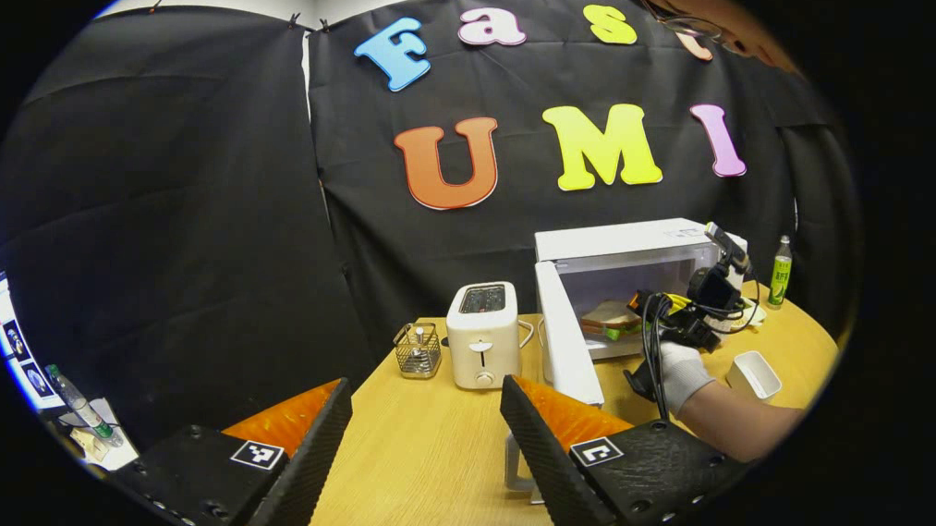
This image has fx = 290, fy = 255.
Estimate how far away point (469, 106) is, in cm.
75.8
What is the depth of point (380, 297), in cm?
91.7
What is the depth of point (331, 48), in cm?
76.4
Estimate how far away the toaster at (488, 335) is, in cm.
47.4
